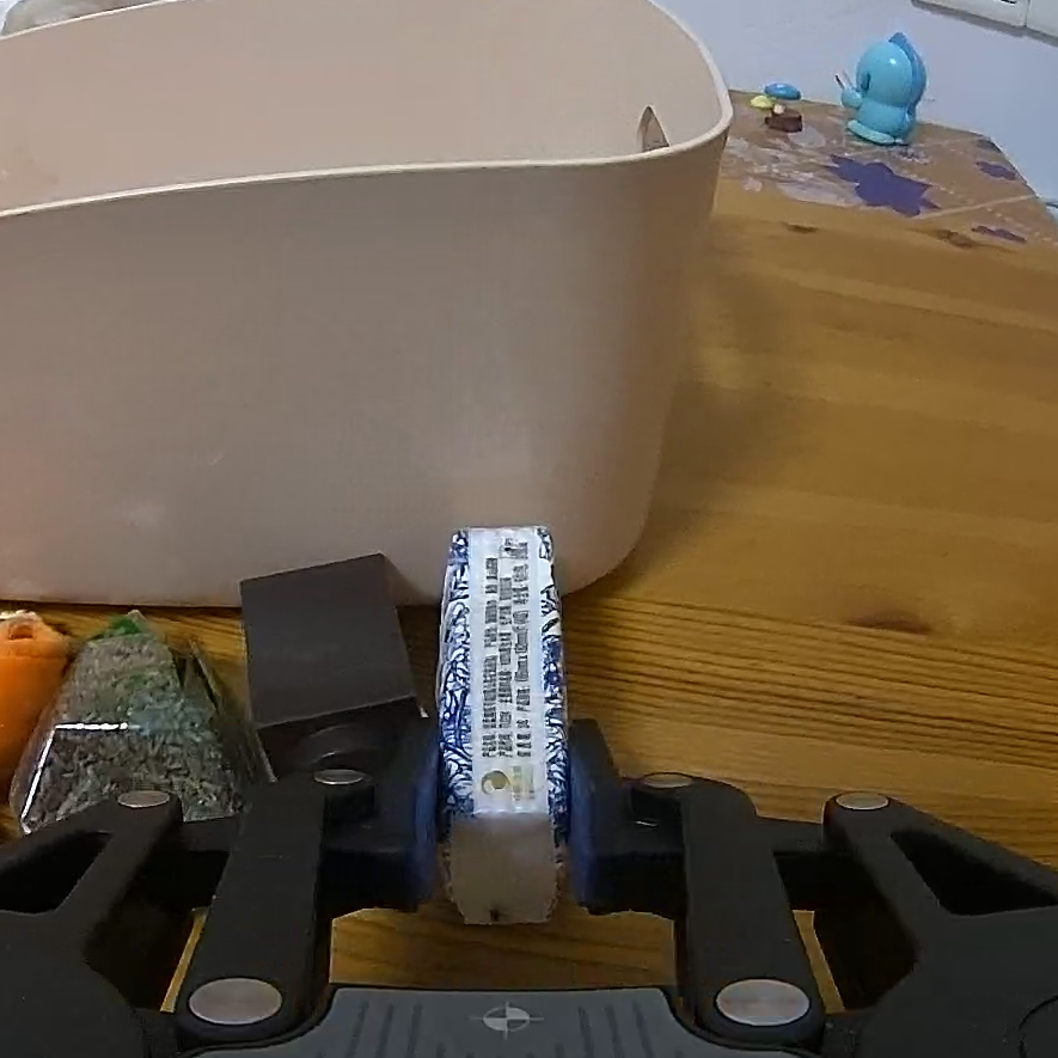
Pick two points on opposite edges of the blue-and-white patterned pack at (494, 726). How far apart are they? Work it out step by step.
Actual size: about 1.8 cm
Edge pixels: (441, 729), (566, 723)
Size in pixels = sqrt((566 - 441)^2 + (729 - 723)^2) = 125 px
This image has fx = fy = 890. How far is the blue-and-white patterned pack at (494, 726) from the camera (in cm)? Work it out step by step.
Depth = focal length * actual size / size in pixels = 890 * 1.8 / 125 = 12.8 cm
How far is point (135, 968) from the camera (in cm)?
7.0
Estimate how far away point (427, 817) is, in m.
0.102
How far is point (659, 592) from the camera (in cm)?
22.3
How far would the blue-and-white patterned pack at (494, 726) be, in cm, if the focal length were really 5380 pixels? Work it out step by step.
Depth = focal length * actual size / size in pixels = 5380 * 1.8 / 125 = 77.5 cm
